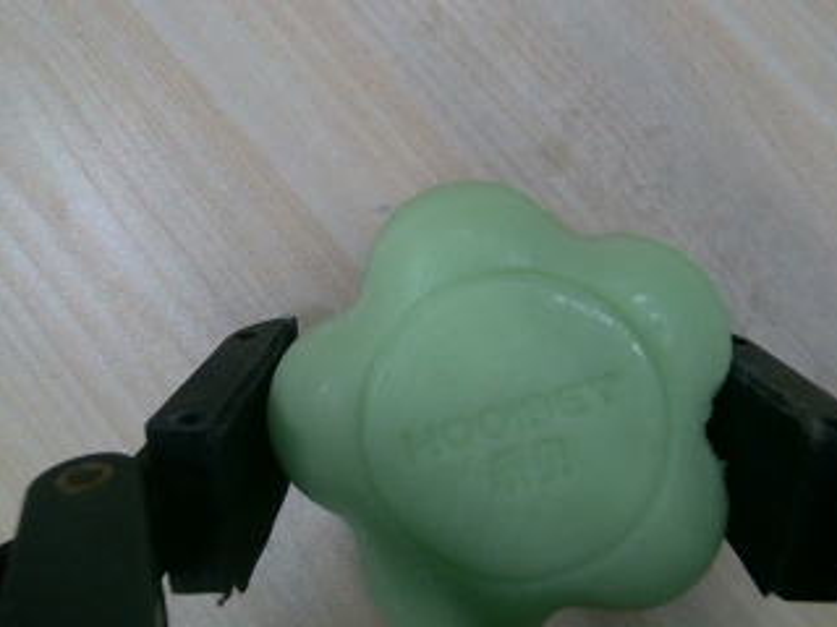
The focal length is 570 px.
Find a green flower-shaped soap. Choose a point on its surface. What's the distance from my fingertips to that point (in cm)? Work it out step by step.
Where the fingertips would meet: at (470, 346), depth ≈ 11.2 cm
Green flower-shaped soap: at (490, 406), depth ≈ 6.6 cm
Forward = object depth − fingertip depth = 6.6 − 11.2 = -4.6 cm
Right of the fingertips ≈ -0.1 cm
Down from the fingertips ≈ 0.4 cm
Total distance = √(forward² + right² + down²) = √((-4.6)² + (-0.1)² + 0.4²) = 4.6 cm
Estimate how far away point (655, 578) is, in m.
0.069
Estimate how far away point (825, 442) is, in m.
0.064
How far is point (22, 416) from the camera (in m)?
0.108
